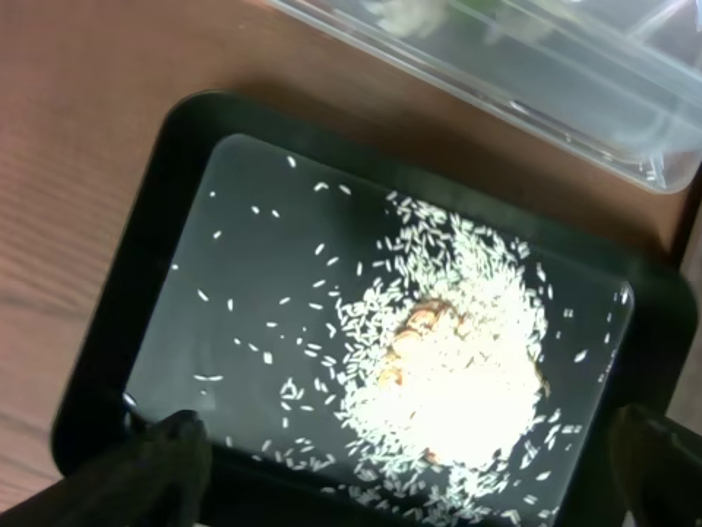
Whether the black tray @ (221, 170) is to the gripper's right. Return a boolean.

False

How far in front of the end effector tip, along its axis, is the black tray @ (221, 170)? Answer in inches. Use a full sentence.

Only counting the approach direction, the black tray @ (221, 170) is forward of the fingertip plane by 6.7 in.

